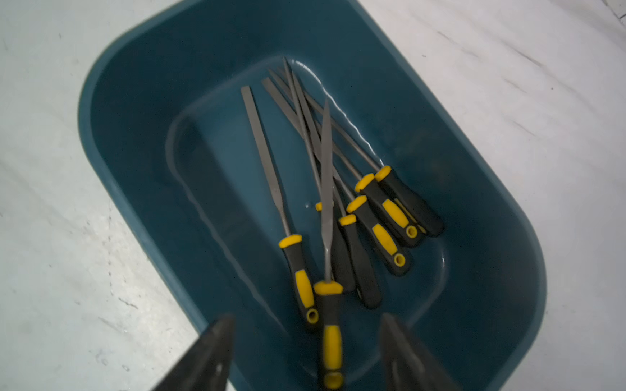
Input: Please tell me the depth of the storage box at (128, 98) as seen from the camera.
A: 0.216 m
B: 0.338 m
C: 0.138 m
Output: C
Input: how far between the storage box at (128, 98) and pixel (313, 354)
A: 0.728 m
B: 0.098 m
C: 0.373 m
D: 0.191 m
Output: D
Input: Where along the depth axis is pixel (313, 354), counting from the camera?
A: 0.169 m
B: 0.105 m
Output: A
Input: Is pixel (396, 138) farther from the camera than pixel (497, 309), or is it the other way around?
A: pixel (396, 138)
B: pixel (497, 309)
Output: A
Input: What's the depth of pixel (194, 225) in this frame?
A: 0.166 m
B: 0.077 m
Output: A
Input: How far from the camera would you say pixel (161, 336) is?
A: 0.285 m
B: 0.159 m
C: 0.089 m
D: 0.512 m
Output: B
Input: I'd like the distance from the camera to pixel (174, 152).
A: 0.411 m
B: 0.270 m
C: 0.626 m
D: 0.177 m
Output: D
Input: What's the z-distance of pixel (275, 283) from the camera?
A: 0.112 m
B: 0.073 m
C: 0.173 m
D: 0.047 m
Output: C
